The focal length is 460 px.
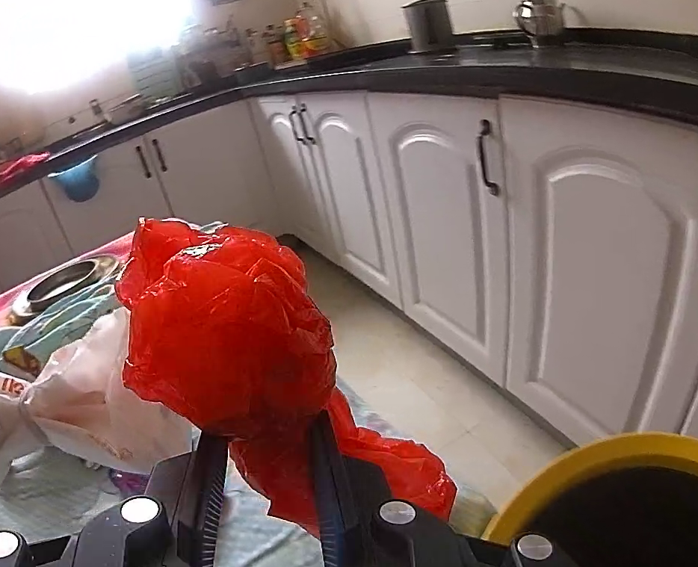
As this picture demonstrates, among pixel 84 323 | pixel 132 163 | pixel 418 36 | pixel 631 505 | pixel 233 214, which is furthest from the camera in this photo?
pixel 233 214

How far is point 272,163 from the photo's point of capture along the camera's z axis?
1.696 meters

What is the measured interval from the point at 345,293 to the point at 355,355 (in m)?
0.348

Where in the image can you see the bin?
[668, 538]

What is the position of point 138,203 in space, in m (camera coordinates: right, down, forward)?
(-0.761, -0.305, 1.542)

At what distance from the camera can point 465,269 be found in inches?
35.80

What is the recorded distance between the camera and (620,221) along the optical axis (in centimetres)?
53.3

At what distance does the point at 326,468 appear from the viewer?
90mm

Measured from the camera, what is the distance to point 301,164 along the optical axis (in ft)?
4.774

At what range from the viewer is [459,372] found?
1156 millimetres

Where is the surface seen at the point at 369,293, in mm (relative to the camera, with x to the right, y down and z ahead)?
(71, 33, 1575)

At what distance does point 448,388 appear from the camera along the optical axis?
1121mm

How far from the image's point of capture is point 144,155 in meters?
1.500

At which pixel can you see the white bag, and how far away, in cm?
(63,397), 16.4 cm

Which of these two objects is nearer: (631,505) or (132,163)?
(631,505)

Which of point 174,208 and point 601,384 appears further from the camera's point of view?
point 174,208

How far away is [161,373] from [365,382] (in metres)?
1.147

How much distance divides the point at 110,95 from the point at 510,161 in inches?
73.74

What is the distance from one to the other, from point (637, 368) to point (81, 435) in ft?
2.264

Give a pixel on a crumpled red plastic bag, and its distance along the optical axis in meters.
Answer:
[231,329], 0.089 meters
